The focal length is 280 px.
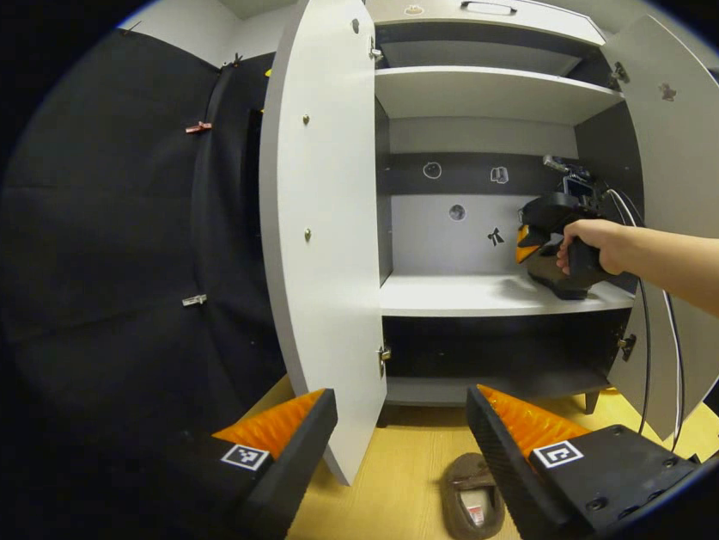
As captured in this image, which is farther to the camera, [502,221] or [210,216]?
[210,216]

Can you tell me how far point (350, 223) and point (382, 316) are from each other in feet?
0.733

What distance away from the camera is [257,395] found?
3.421 feet

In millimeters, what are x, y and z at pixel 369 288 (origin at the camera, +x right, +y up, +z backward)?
(13, -28, -368)

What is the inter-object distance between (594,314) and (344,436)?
0.566 m

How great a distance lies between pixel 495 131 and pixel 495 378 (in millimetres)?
655

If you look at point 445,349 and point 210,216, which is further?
point 210,216

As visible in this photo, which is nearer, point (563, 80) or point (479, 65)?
point (563, 80)

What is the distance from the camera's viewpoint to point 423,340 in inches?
25.99

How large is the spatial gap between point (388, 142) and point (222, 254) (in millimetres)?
747

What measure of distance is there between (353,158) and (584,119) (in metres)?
0.612

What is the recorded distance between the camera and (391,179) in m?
0.634

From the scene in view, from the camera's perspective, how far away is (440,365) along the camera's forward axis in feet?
1.766

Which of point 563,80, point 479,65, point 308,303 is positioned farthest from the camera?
point 479,65

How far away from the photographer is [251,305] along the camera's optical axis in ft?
3.245

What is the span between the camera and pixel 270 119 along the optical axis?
151mm

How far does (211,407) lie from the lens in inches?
33.76

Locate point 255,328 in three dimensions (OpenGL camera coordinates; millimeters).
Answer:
(-414, -256, -1007)

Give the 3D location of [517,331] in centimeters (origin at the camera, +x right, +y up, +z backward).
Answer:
(40.7, -18.8, -61.7)

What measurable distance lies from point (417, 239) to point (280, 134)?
54.8cm

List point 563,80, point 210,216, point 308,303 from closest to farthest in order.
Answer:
point 308,303, point 563,80, point 210,216

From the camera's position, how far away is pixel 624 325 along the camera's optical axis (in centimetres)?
31.3

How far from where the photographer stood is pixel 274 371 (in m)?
1.051
